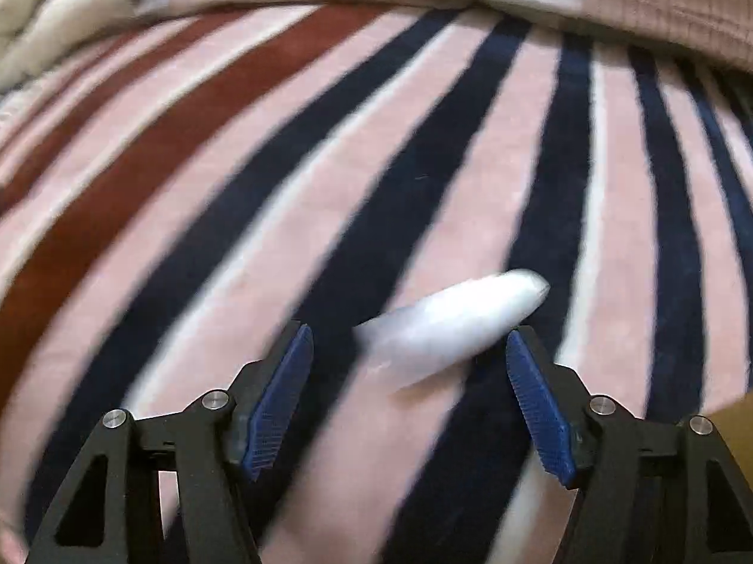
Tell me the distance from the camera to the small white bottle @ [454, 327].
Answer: 114 millimeters
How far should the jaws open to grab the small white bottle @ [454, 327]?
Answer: 25 millimeters
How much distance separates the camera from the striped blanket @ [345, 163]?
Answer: 177 millimeters
